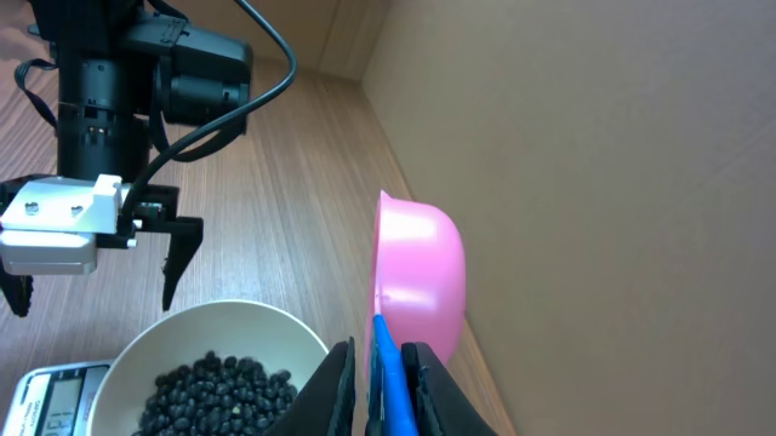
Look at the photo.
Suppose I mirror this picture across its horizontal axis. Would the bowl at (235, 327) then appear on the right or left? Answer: Left
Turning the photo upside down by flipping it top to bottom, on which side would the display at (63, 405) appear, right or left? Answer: Left
